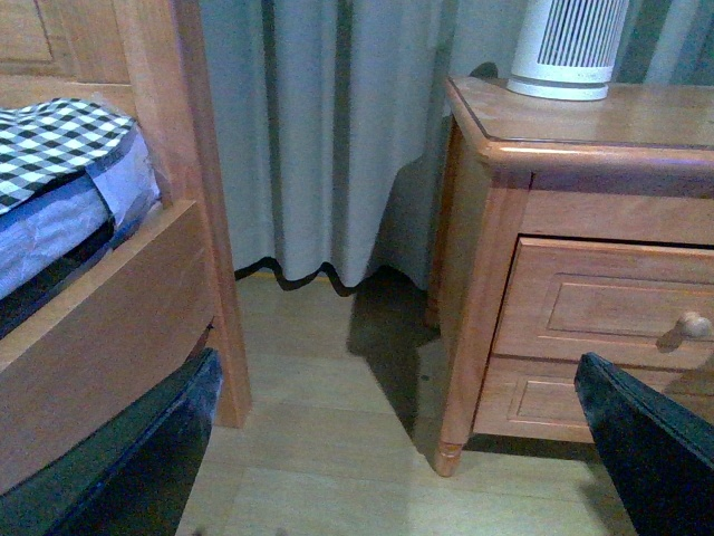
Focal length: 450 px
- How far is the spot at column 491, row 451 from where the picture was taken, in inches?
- 26.1 in.
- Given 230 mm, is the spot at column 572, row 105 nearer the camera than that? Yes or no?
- No.
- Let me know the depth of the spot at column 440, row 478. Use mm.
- 628 mm.
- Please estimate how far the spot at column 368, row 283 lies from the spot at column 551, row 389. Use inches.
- 23.4 in.
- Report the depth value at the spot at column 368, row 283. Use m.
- 1.074 m.
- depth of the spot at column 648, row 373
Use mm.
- 496 mm.
